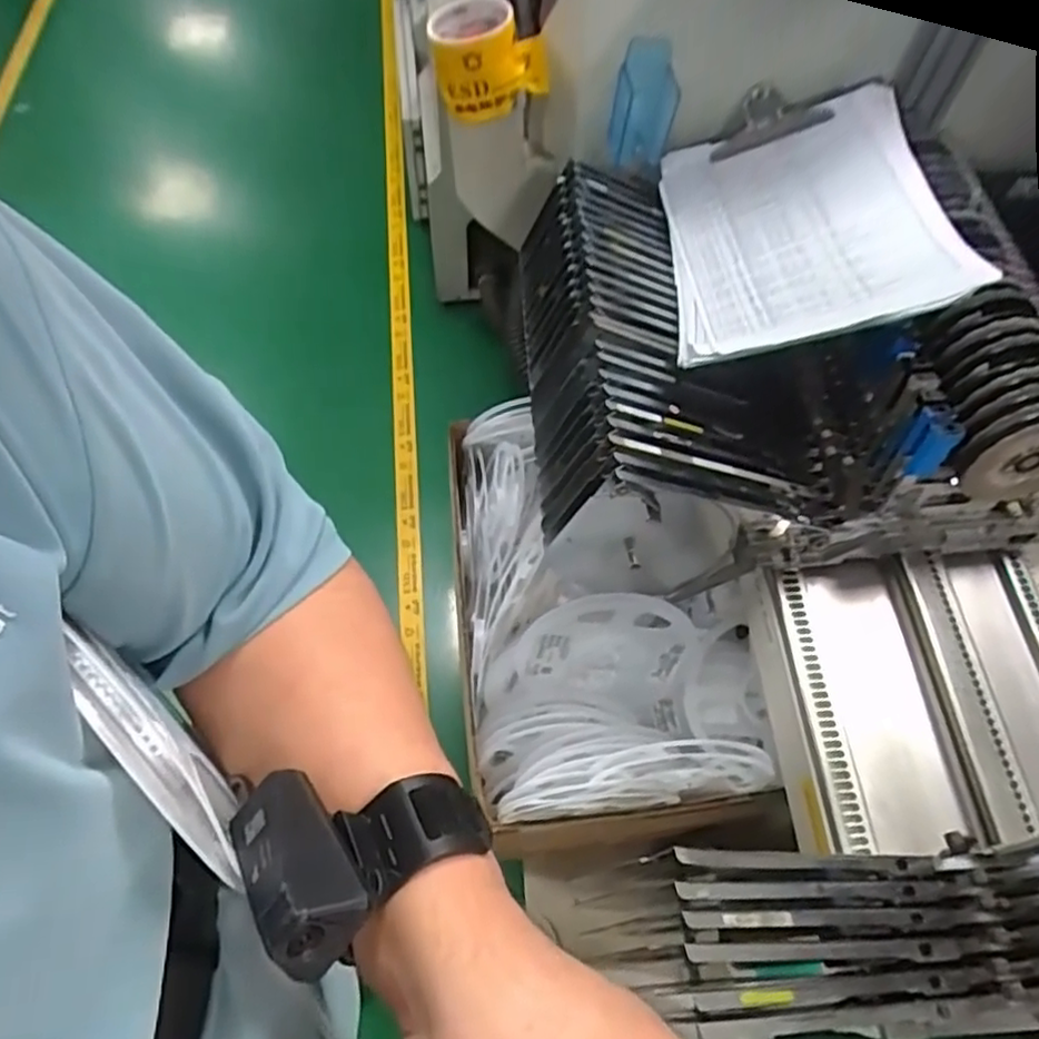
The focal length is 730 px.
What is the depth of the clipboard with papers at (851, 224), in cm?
65.8
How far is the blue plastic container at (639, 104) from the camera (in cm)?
69.8
